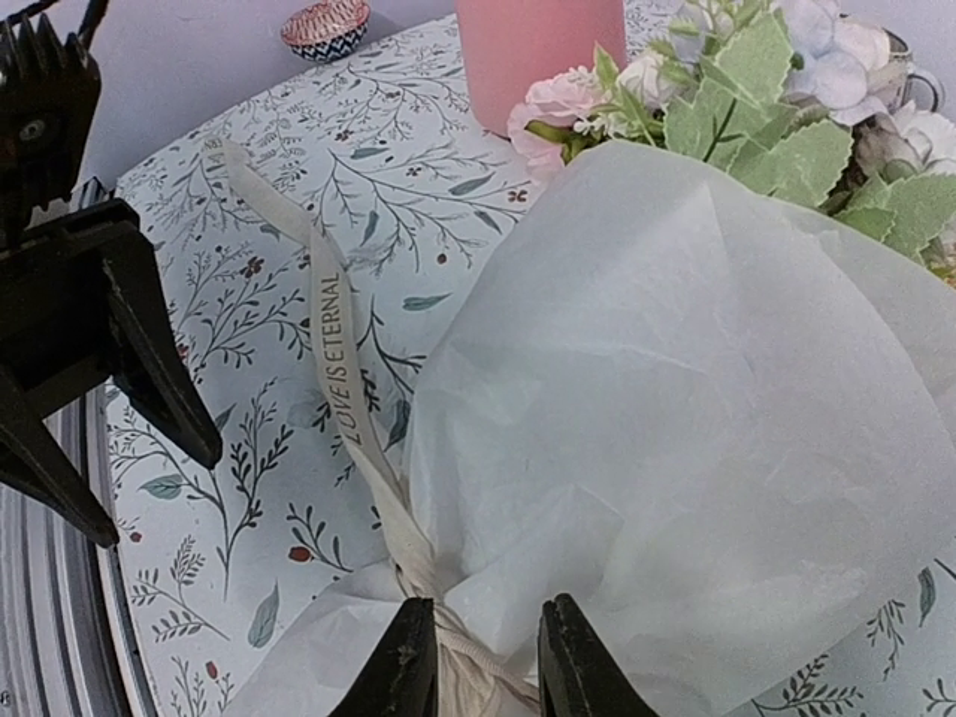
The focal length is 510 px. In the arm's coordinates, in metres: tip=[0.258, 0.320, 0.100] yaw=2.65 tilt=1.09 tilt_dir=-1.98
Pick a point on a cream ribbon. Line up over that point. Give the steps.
Cream ribbon: at (472, 672)
Going straight down, the gripper lands at: (510, 634)
Error right in the image ≈ -0.010 m
Error up in the image ≈ -0.011 m
Image right, in the arm's axes = (cos(yaw), sin(yaw)) = (cos(2.65), sin(2.65)) = (-0.882, 0.472)
Image up, in the arm's axes = (-sin(yaw), cos(yaw)) = (-0.472, -0.882)
Move = error right × image right + error up × image up = -0.010 × (-0.882, 0.472) + (-0.011) × (-0.472, -0.882) = (0.014, 0.005) m
Goal = tip + move = (0.258, 0.320) + (0.014, 0.005) = (0.272, 0.325) m
Distance to move = √(0.014² + 0.005²) = 0.015 m
Lined up before the move (within 0.02 m)? 0.015 < 0.02, so yes
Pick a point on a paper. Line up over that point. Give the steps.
Paper: at (684, 410)
Going straight down, the gripper lands at: (510, 634)
Error right in the image ≈ 0.048 m
Error up in the image ≈ 0.043 m
Image right, in the arm's axes = (cos(yaw), sin(yaw)) = (cos(2.65), sin(2.65)) = (-0.882, 0.472)
Image up, in the arm's axes = (-sin(yaw), cos(yaw)) = (-0.472, -0.882)
Move = error right × image right + error up × image up = 0.048 × (-0.882, 0.472) + 0.043 × (-0.472, -0.882) = (-0.063, -0.015) m
Goal = tip + move = (0.258, 0.320) + (-0.063, -0.015) = (0.195, 0.305) m
Distance to move = √((-0.063)² + (-0.015)²) = 0.065 m
Lined up before the move (within 0.02 m)? 0.065 ≥ 0.02, so no
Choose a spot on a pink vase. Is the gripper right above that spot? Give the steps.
Pink vase: at (519, 44)
Going straight down, the gripper lands at: (510, 634)
Error right in the image ≈ 0.026 m
Error up in the image ≈ 0.307 m
Image right, in the arm's axes = (cos(yaw), sin(yaw)) = (cos(2.65), sin(2.65)) = (-0.882, 0.472)
Image up, in the arm's axes = (-sin(yaw), cos(yaw)) = (-0.472, -0.882)
Move = error right × image right + error up × image up = 0.026 × (-0.882, 0.472) + 0.307 × (-0.472, -0.882) = (-0.168, -0.259) m
Goal = tip + move = (0.258, 0.320) + (-0.168, -0.259) = (0.090, 0.061) m
Distance to move = √((-0.168)² + (-0.259)²) = 0.309 m
Lined up (within 0.02 m)? 0.309 ≥ 0.02, so no
